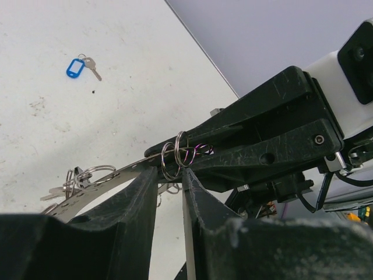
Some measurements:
### How much is the distance from the spot at pixel [76, 22] to the spot at pixel [157, 237]?
A) 447 millimetres
B) 1189 millimetres
C) 729 millimetres
A) 447 millimetres

### Which object, the spot at pixel [157, 237] or the spot at pixel [155, 187], has more distance to the camera?
A) the spot at pixel [157, 237]
B) the spot at pixel [155, 187]
A) the spot at pixel [157, 237]

### Please verify whether the lens is less than 330 millimetres from the spot at pixel [294, 90].
A) Yes
B) No
A) Yes

### What's the depth to the spot at pixel [266, 214]?
A) 622 millimetres
B) 234 millimetres
C) 381 millimetres
D) 144 millimetres
A) 622 millimetres

### For my depth test, please say which of the spot at pixel [175, 143] and the spot at pixel [76, 22] is the farther object.
A) the spot at pixel [76, 22]
B) the spot at pixel [175, 143]
A) the spot at pixel [76, 22]

